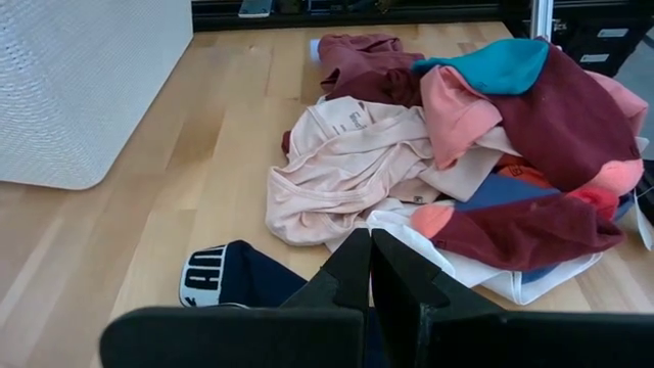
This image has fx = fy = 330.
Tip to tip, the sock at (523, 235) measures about 4.9 inches.
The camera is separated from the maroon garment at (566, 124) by 10.4 inches.
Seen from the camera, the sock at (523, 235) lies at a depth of 9.3 inches.
